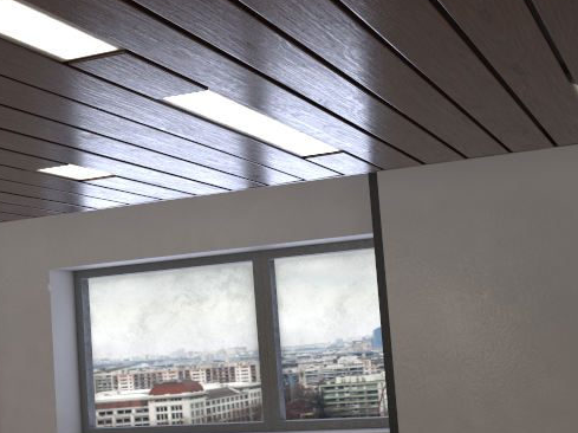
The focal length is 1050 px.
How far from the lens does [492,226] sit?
6695mm

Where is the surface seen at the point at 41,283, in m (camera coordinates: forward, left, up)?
(8.60, 2.05, -0.55)

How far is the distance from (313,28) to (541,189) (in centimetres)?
394

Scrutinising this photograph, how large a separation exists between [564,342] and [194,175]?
265 centimetres

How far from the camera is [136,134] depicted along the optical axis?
4.19 m

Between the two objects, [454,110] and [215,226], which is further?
[215,226]

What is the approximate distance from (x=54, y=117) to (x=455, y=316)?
3644 millimetres

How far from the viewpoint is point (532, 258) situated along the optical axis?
6587mm

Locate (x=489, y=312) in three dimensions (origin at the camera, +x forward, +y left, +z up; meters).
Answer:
(6.65, -1.26, -0.61)

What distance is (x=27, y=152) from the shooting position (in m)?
4.36

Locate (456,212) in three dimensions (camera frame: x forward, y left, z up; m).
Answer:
(6.78, -1.07, 0.03)

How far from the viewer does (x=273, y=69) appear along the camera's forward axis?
337 centimetres

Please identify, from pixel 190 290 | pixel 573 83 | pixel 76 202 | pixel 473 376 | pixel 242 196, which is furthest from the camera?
pixel 190 290

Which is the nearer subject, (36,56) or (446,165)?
(36,56)

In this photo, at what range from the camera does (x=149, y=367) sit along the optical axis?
8653 mm

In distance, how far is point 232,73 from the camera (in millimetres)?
3380

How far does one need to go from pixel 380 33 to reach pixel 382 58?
0.28m

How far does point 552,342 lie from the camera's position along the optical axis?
650 centimetres

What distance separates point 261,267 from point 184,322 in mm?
828

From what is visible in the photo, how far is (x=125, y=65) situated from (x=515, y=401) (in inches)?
165

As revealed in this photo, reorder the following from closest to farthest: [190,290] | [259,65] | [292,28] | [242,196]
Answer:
1. [292,28]
2. [259,65]
3. [242,196]
4. [190,290]

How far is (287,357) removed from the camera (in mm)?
8230

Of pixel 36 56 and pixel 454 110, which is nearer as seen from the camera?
pixel 36 56
